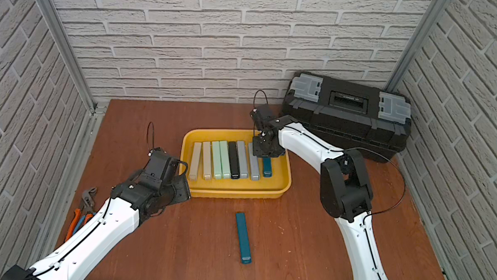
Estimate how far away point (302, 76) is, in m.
1.084
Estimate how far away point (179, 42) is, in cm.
105.7
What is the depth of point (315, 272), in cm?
83.7
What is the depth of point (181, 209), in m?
0.947
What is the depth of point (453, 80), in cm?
88.2
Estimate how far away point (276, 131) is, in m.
0.778
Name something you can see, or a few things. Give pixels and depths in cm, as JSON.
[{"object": "beige folding pruner outer", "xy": [196, 149], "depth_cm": 105.7}, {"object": "black folding pruner", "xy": [232, 148], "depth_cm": 106.2}]
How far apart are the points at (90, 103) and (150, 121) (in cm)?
27.3
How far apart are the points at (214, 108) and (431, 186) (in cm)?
79.5
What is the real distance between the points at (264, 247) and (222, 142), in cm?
37.9
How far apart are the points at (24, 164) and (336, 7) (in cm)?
104.3
